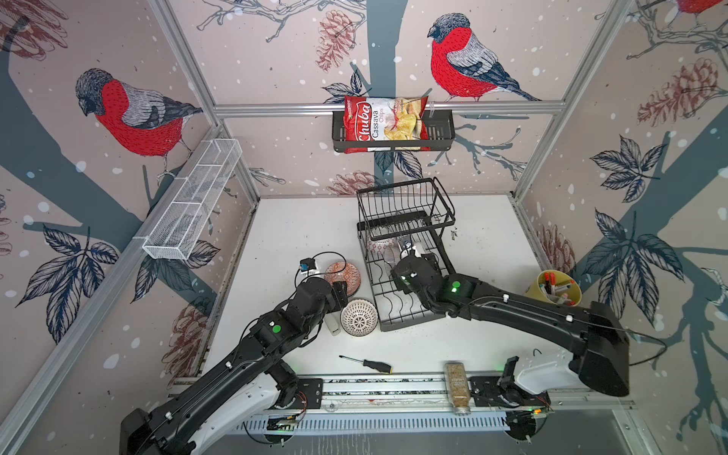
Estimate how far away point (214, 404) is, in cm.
44.9
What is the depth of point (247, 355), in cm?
49.3
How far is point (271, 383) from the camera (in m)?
0.636
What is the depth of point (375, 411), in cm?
72.6
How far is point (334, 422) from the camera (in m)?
0.714
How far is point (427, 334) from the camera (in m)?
0.849
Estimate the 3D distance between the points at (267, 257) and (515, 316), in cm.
85.0
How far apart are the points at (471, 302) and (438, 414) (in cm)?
41.1
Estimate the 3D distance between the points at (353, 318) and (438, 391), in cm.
30.8
